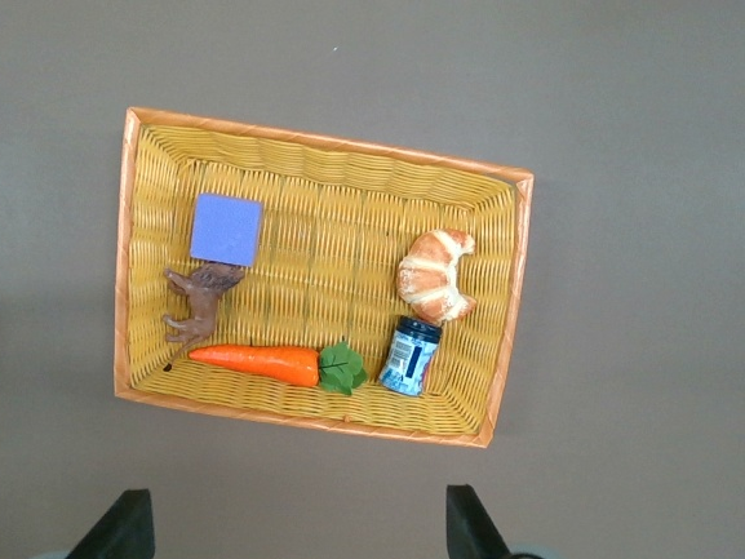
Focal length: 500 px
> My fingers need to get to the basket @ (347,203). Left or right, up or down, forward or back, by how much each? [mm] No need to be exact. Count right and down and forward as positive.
[29, -132, 389]
